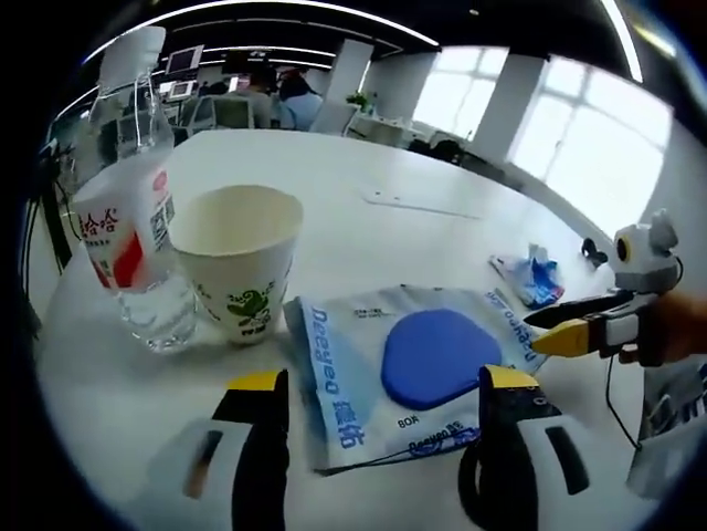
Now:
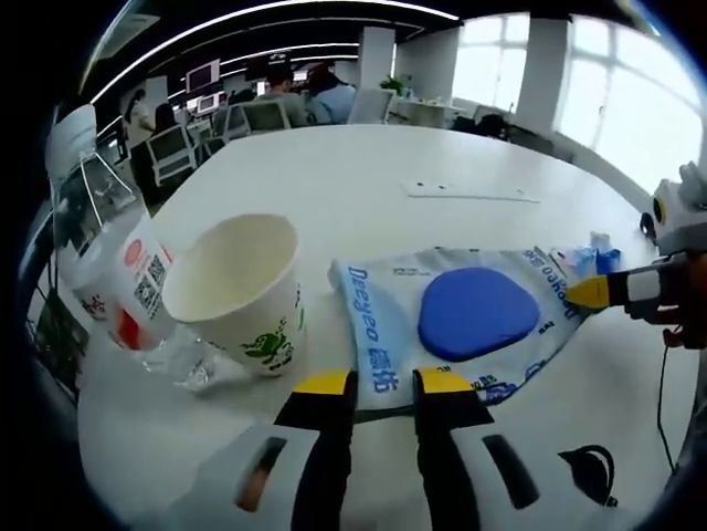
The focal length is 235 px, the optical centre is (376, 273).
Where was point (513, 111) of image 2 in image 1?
[470, 139]
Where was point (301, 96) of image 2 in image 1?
[270, 98]
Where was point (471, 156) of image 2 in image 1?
[424, 175]
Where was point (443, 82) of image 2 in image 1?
[407, 104]
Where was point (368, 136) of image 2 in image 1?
[331, 146]
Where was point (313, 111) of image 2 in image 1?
[278, 115]
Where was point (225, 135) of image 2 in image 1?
[190, 126]
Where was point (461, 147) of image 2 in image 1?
[415, 167]
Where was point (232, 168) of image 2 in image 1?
[203, 156]
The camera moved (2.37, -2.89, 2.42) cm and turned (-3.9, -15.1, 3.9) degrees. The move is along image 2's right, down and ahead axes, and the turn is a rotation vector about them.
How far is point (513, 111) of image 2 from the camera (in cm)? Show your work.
In image 1: (470, 139)
Lens distortion: too large to triangulate
Estimated depth ≈ 215.2 cm
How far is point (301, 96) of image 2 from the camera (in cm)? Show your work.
In image 1: (270, 98)
Lens distortion: too large to triangulate
Estimated depth ≈ 137.2 cm
